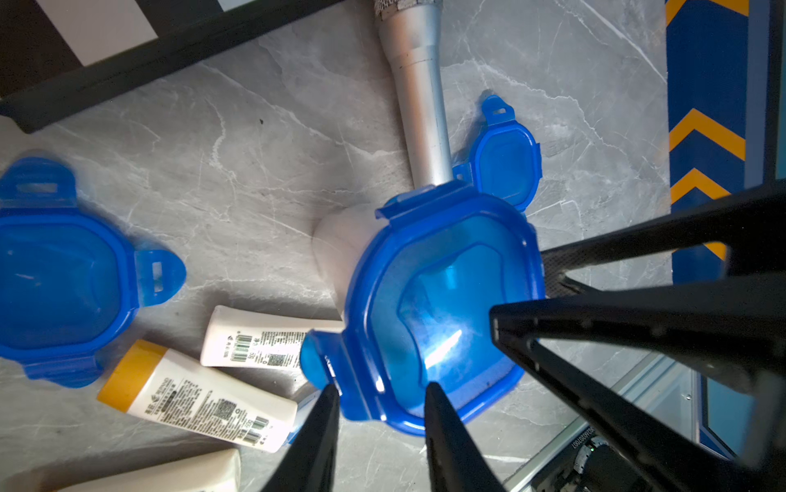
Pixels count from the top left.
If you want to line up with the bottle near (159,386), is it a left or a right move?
Left

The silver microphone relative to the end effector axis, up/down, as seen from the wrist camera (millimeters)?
Up 129mm

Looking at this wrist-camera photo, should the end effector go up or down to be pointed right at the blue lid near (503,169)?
Up

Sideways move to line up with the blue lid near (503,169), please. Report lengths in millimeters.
Right 116mm

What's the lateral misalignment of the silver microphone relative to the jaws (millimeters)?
Right 16mm

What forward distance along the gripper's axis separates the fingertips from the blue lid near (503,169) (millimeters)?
204mm

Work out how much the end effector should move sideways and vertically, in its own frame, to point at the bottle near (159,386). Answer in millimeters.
Left 141mm, down 66mm

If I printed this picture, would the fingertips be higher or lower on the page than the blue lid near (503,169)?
Lower

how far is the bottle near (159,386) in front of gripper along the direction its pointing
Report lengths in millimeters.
54mm

